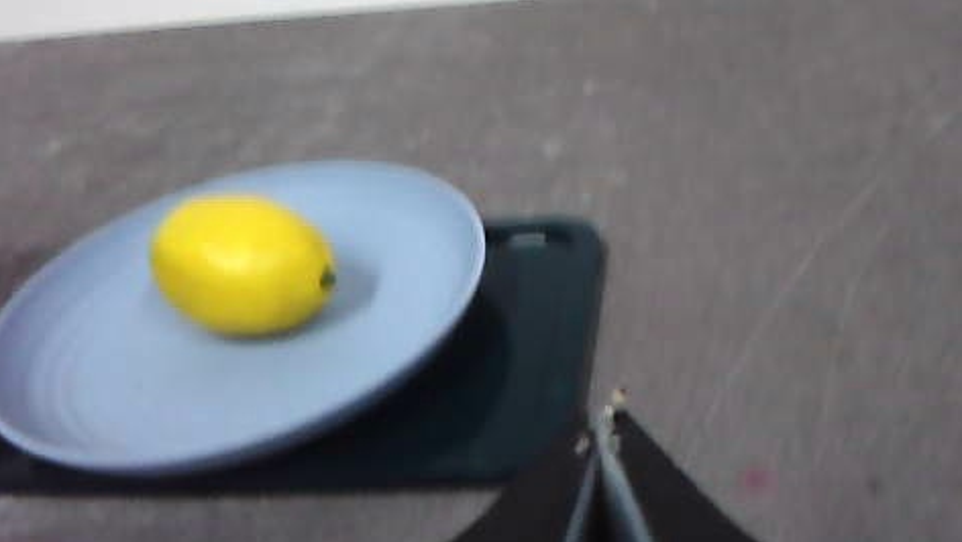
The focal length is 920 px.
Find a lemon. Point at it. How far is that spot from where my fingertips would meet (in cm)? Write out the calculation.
Where the fingertips would meet: at (606, 476), depth ≈ 12.3 cm
Lemon: at (241, 263), depth ≈ 35.0 cm
Forward = object depth − fingertip depth = 35.0 − 12.3 = 22.7 cm
Right of the fingertips ≈ -13.7 cm
Down from the fingertips ≈ -2.7 cm
Total distance = √(forward² + right² + down²) = √(22.7² + (-13.7)² + (-2.7)²) = 26.7 cm
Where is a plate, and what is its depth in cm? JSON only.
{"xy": [96, 380], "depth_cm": 36.8}
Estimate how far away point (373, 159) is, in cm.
53.1
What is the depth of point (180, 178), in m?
0.537
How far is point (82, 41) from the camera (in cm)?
76.6
